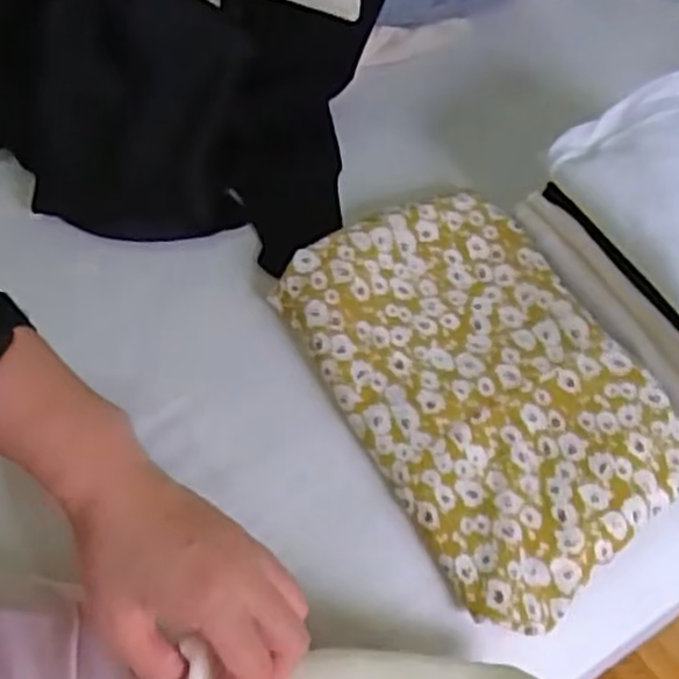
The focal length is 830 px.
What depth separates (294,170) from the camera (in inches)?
26.69

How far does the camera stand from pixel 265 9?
0.619 m

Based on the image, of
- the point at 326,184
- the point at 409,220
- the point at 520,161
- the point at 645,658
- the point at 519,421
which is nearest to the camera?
the point at 519,421

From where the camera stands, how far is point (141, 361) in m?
0.561

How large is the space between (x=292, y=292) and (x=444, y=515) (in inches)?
7.20

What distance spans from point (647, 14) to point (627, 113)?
311 millimetres

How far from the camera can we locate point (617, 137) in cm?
58.6

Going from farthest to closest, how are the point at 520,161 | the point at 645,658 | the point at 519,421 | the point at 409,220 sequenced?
the point at 645,658, the point at 520,161, the point at 409,220, the point at 519,421

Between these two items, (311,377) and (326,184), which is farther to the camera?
(326,184)

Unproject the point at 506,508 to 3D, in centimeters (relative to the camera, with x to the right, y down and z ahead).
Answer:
(10.2, 10.3, 51.7)

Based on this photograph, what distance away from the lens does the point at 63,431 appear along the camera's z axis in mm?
367

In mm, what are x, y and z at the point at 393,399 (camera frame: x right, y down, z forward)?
(35, 38, 547)

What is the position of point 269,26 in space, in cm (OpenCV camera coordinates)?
(-5.5, -24.5, 63.3)

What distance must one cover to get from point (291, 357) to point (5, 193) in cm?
27.0

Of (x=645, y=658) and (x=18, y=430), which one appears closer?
(x=18, y=430)

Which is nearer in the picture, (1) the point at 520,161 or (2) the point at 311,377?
(2) the point at 311,377

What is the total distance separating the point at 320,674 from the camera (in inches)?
15.91

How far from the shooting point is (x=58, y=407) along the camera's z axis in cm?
36.9

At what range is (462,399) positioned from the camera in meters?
0.554

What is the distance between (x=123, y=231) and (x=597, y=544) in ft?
1.280

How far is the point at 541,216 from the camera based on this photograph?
0.624 metres

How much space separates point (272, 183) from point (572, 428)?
0.306 meters

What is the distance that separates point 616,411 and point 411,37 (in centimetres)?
39.9
